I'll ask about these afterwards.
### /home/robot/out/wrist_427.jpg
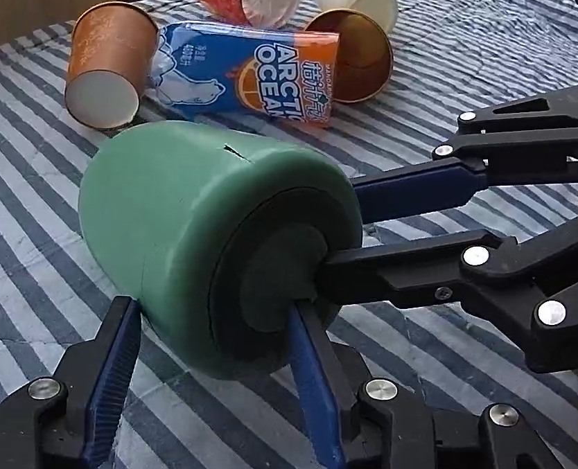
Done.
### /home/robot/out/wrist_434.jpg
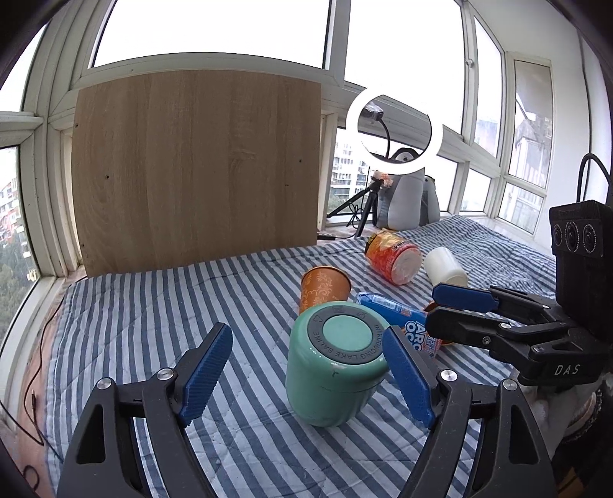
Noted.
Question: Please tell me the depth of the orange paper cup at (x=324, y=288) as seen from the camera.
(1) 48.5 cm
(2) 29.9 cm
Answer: 2

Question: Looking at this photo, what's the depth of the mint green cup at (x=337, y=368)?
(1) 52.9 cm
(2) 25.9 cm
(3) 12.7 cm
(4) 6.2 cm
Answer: 3

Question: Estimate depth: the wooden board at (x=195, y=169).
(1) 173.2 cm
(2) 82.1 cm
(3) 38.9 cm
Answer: 3

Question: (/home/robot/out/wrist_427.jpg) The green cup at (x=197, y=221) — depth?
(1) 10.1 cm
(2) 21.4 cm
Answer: 1

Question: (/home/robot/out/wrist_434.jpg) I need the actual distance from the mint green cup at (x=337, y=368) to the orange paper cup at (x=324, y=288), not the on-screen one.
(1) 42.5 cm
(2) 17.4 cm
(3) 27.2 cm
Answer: 2

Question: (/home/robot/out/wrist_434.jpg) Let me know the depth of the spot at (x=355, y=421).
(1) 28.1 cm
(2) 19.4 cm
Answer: 2

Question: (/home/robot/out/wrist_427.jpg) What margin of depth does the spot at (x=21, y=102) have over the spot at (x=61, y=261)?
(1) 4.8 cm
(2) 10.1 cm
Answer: 2

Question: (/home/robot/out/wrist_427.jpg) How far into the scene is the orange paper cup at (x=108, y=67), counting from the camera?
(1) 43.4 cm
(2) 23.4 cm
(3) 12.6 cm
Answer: 2

